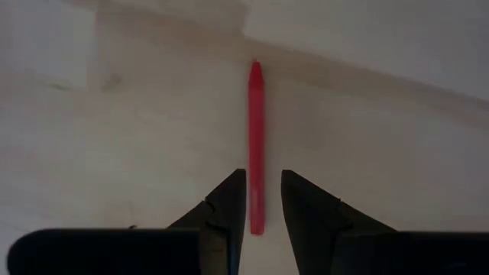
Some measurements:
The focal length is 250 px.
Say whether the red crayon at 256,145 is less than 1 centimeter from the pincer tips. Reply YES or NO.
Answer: NO.
